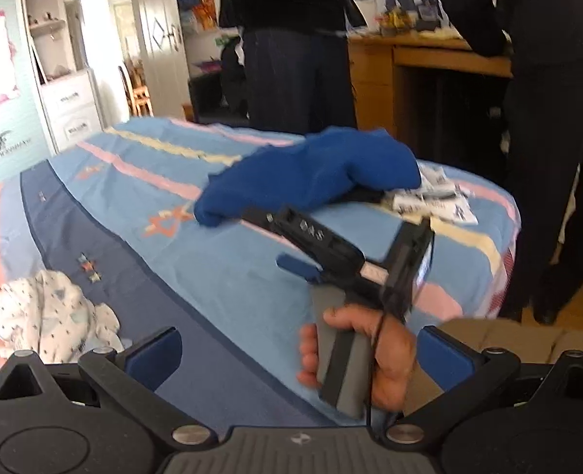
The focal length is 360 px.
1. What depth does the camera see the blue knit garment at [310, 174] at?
Approximately 66.7 cm.
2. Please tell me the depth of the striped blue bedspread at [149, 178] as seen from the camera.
Approximately 90.7 cm.
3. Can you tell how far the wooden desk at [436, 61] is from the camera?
Approximately 112.2 cm.
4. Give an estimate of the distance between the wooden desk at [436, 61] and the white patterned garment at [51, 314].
Approximately 132.2 cm.
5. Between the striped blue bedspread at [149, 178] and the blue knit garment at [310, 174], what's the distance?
Approximately 47.7 cm.
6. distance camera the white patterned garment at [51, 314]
Approximately 38.7 cm.
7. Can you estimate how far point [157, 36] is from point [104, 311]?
Approximately 297.2 cm.
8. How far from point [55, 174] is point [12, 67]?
Approximately 136.5 cm.
